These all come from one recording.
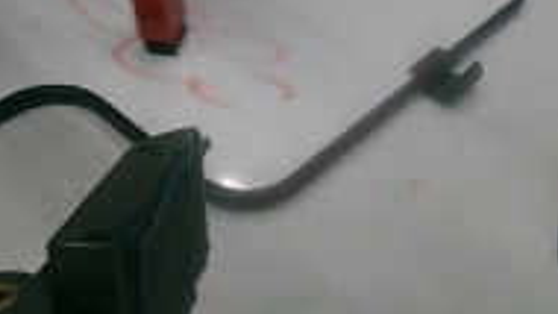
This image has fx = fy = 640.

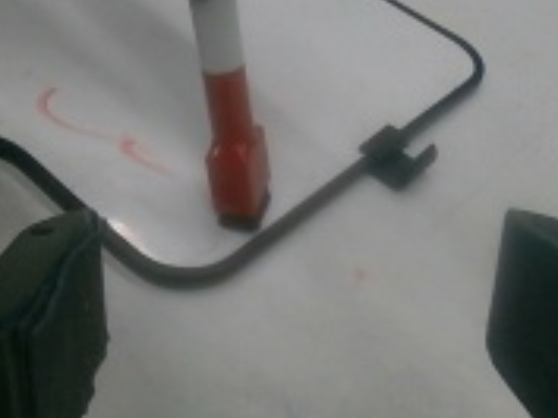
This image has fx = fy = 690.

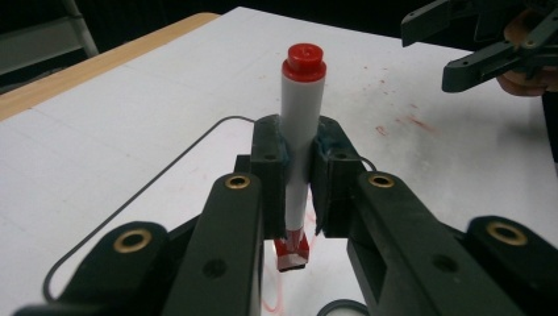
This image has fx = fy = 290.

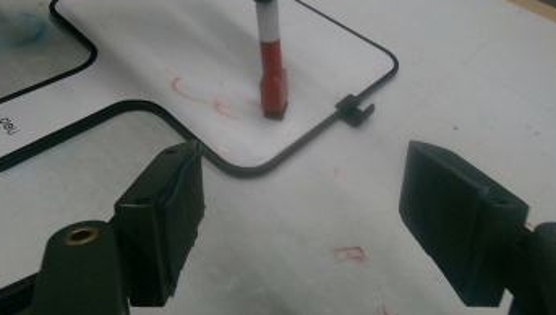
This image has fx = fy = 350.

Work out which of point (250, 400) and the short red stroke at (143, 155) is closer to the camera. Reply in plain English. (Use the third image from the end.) Going with point (250, 400).
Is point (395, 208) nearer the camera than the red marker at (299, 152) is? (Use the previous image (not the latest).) yes
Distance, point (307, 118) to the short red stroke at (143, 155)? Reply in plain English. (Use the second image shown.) Somewhere around 55 mm.
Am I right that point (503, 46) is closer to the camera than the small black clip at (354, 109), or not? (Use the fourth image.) no
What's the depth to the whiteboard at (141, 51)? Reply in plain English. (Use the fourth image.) Around 219 mm.
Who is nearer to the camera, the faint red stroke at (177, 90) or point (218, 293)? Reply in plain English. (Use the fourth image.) Looks like point (218, 293).
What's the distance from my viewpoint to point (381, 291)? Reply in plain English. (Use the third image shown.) I'd estimate 70 mm.
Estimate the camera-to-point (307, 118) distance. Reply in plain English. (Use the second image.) About 218 mm from the camera.
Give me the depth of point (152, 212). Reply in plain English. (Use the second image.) Somewhere near 180 mm.
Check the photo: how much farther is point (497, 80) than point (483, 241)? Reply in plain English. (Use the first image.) About 44 mm.
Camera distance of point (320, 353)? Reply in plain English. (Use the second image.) Depth: 166 mm.
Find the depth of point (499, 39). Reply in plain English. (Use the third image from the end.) 278 mm, roughly.
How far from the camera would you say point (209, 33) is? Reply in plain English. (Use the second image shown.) Close to 144 mm.
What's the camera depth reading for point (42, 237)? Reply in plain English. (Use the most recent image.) Somewhere near 141 mm.
